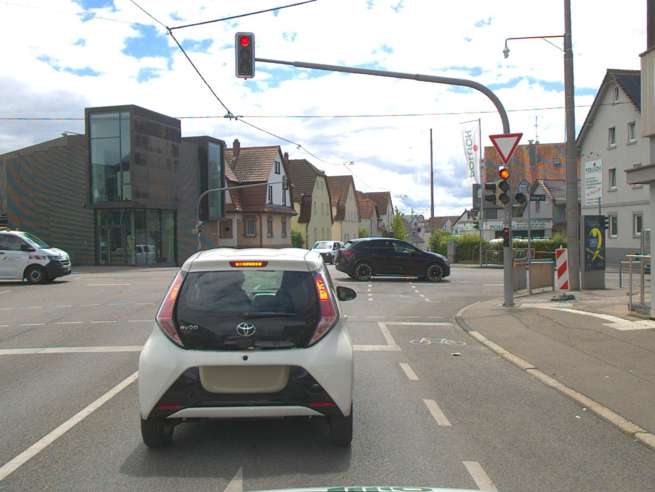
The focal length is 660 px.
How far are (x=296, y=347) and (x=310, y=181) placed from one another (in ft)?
237

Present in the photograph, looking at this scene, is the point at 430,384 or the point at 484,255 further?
the point at 484,255

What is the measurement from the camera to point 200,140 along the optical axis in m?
51.9

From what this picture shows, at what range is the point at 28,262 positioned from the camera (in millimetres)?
24875

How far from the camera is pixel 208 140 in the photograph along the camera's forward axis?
170 feet

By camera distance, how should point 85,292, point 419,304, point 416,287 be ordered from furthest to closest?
point 416,287
point 85,292
point 419,304

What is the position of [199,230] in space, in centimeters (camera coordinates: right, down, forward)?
(-917, -105, 4748)

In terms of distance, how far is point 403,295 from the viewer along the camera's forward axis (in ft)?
66.3

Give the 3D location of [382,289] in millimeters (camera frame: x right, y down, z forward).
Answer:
(1934, 1438, 22919)

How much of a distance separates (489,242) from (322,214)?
36102mm

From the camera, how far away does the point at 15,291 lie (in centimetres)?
2278

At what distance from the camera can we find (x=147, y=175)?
1698 inches

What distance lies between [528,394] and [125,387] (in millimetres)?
4307

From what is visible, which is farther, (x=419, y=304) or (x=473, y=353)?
(x=419, y=304)

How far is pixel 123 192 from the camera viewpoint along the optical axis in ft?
139

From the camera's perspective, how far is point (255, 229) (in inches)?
2457

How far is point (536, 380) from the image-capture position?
7666 mm

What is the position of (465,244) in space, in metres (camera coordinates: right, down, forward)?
(9.93, -0.09, 47.40)

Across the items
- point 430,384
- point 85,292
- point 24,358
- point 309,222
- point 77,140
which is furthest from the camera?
point 309,222

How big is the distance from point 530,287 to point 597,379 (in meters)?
13.9

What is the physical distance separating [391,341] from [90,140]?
37210mm

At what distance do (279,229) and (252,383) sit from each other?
202 ft

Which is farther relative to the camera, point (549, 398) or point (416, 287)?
point (416, 287)
